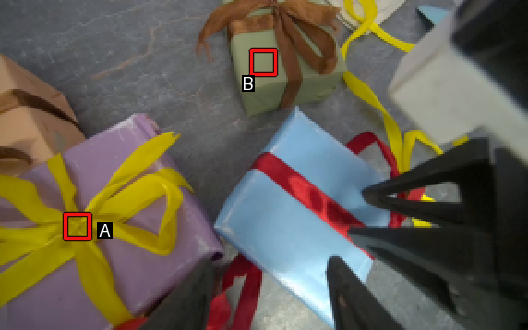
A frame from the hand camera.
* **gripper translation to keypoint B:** left by 0.3 cm, up by 8.8 cm, forward by 17.6 cm
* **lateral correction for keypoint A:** left
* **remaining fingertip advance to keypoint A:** 3.4 cm
